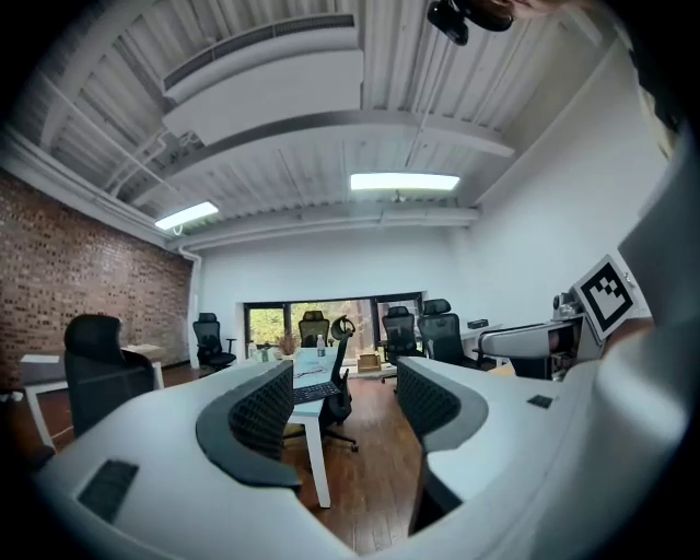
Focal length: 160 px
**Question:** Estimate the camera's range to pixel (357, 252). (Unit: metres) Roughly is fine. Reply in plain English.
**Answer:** Seen from the camera, pixel (357, 252) lies at a depth of 3.1 m.

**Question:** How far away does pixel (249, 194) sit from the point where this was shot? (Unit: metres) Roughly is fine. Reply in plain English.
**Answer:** Along the camera's viewing axis, pixel (249, 194) is 2.3 m out.

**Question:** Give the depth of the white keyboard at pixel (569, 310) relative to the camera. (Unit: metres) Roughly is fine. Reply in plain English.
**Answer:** No white keyboard in view, so I can't say.

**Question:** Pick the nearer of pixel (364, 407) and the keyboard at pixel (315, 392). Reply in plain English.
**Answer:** Between pixel (364, 407) and the keyboard at pixel (315, 392), the one closer to the camera is the keyboard at pixel (315, 392).

